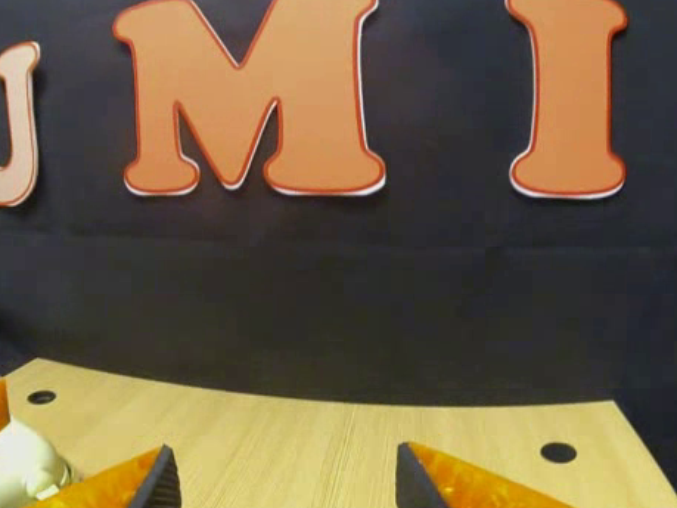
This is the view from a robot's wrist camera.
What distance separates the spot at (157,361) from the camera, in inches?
29.4 inches
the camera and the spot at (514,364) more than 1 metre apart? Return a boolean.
false
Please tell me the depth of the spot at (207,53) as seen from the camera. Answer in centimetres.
53.8 centimetres
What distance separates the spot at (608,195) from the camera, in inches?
21.0 inches
